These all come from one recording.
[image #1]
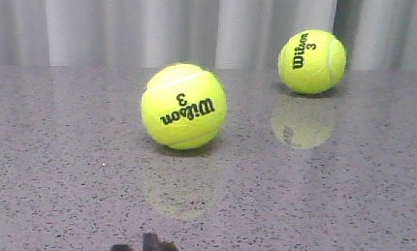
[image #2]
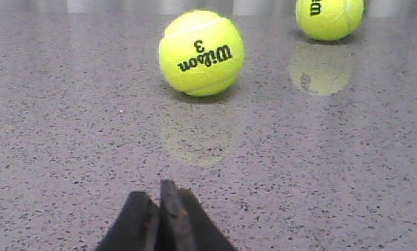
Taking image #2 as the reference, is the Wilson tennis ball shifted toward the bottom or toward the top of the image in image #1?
toward the bottom
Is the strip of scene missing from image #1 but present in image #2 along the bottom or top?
bottom
